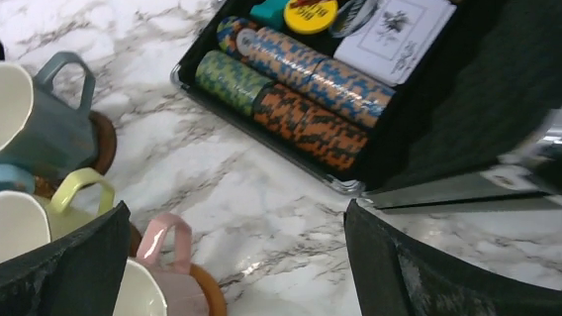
How much further along its pointing direction must the tool tip go to reach the level of the blue cup at [7, 118]? In meters, please. No need to be exact.
=> It's 0.17 m.
Do I correct left or right to get aligned with the blue cup at [7, 118]?
=> Easy: left.
Looking at the gripper, is the pink cup at [167, 296] off to its left or its right?
=> Hmm, left.
